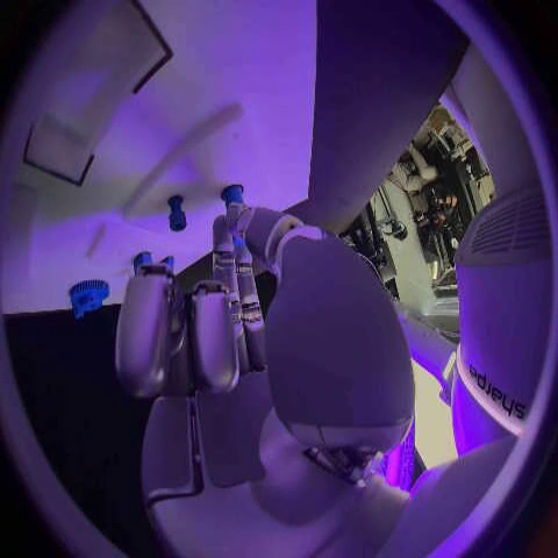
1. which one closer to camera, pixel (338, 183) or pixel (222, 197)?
pixel (222, 197)
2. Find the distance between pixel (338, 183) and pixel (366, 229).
around 0.426 m
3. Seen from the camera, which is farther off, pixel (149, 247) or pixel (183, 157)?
pixel (149, 247)
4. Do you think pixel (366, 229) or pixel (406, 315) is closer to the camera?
pixel (406, 315)
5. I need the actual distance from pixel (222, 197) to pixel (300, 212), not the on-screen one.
around 0.176 m
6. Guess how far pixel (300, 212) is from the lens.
around 0.277 m
